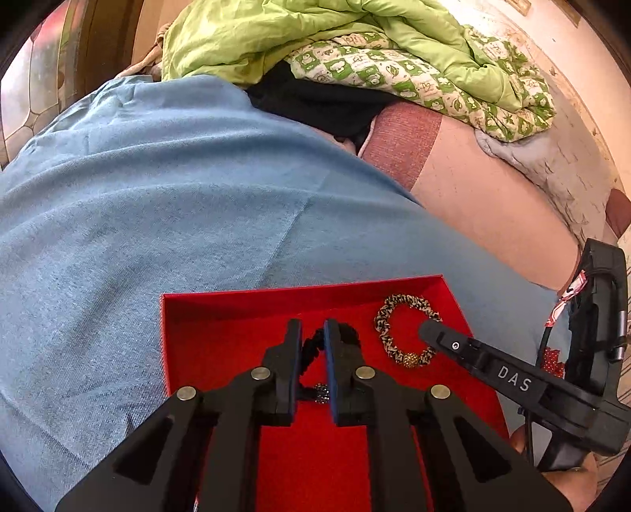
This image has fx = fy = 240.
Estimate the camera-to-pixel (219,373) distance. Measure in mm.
125
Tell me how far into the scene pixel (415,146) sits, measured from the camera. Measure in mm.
368
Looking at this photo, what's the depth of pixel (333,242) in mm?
239
